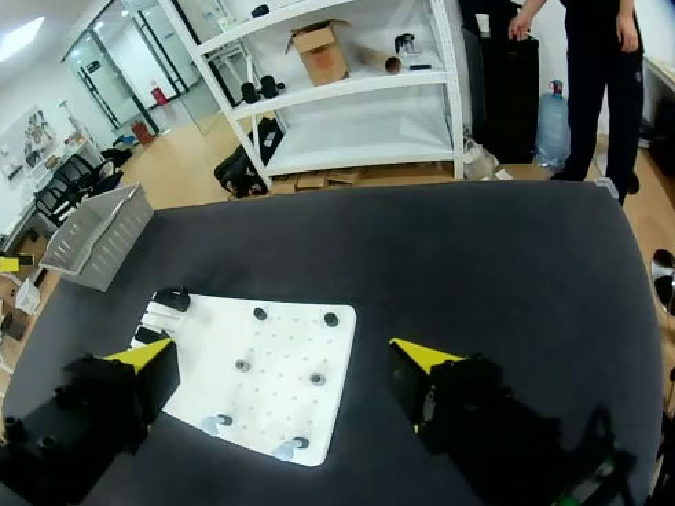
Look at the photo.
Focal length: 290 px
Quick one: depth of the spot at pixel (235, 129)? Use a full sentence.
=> Along the camera's viewing axis, the spot at pixel (235, 129) is 143 cm out.
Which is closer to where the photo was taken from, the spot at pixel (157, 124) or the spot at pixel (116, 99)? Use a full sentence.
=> Looking at the spot at pixel (157, 124) and the spot at pixel (116, 99), the camera sits closer to the spot at pixel (116, 99).
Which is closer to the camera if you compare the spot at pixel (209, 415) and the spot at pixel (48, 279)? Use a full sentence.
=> Of the spot at pixel (209, 415) and the spot at pixel (48, 279), the shallower in depth is the spot at pixel (209, 415).
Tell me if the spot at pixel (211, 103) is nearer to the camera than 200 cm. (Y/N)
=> N
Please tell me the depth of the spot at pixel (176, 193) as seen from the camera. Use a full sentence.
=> The camera sees the spot at pixel (176, 193) at a depth of 214 cm.
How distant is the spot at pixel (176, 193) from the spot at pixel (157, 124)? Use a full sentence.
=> The distance from the spot at pixel (157, 124) to the spot at pixel (176, 193) is 256 cm.
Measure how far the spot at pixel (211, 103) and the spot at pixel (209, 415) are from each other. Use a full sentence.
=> The 3D distance between the spot at pixel (211, 103) and the spot at pixel (209, 415) comes to 376 cm.
